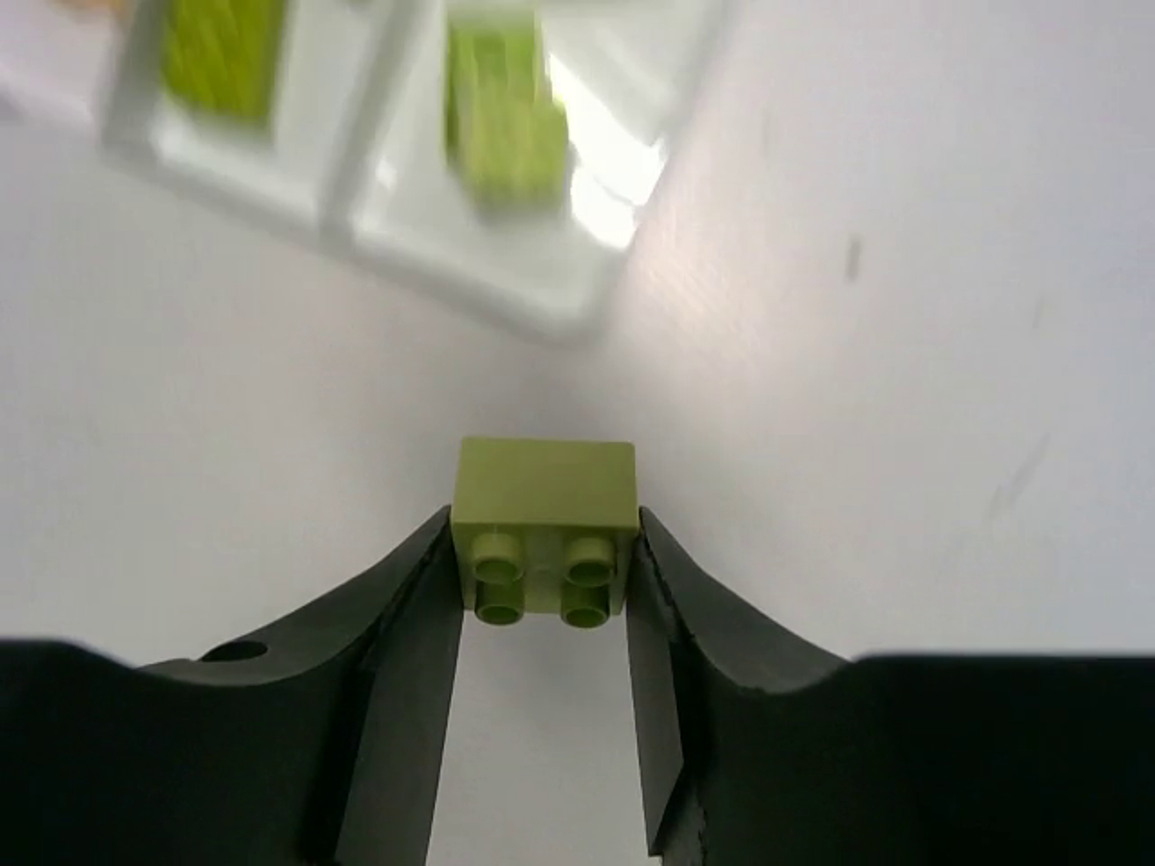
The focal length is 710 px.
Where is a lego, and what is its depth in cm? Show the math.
Pixel: (544, 515)
Opposite edges: (451, 530), (633, 536)
Size in pixels = √((633 − 451)² + (536 − 530)²) = 182 px
Physical size ≈ 3.2 cm
Depth = focal length × physical size ÷ size in pixels = 710 × 3.2 ÷ 182 = 12.5 cm
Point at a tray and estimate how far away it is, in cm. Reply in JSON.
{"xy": [351, 172], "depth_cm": 25.7}
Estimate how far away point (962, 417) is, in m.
0.27
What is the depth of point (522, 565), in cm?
12.3
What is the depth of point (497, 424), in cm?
27.8
